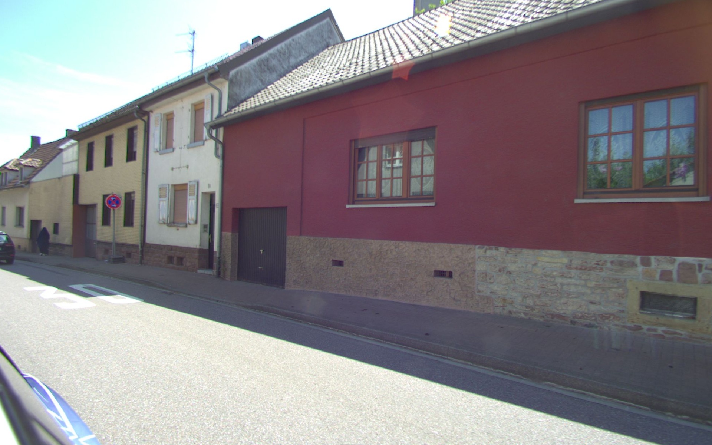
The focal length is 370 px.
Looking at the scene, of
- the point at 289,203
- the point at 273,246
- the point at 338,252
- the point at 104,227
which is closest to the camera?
the point at 338,252

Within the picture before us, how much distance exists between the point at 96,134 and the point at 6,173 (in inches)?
652

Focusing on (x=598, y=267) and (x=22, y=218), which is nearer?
(x=598, y=267)

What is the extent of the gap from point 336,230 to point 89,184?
1681 cm

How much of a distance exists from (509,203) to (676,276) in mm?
2332

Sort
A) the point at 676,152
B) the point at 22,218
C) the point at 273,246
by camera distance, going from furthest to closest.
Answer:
the point at 22,218
the point at 273,246
the point at 676,152

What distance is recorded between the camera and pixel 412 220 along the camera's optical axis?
7345 mm

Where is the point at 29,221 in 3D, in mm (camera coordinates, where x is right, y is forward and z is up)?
(-21351, 24590, -3)

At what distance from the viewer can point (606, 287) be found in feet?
17.5

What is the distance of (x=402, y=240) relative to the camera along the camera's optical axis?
7473 mm

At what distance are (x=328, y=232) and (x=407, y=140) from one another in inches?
109

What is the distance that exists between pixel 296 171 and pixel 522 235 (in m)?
5.58

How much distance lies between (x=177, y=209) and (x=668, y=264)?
13820mm

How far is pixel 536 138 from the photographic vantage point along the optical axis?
235 inches

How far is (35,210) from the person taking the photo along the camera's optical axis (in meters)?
23.8

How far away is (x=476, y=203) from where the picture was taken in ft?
21.4

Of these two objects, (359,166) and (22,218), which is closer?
(359,166)

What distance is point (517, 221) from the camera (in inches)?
241

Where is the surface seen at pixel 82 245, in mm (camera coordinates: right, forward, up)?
(-14541, 20073, -1292)

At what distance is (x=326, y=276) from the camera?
28.5 ft

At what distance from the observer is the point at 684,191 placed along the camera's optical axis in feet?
16.2

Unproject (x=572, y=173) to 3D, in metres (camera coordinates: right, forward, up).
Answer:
(3.39, 5.64, 0.70)

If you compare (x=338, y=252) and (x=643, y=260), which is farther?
(x=338, y=252)
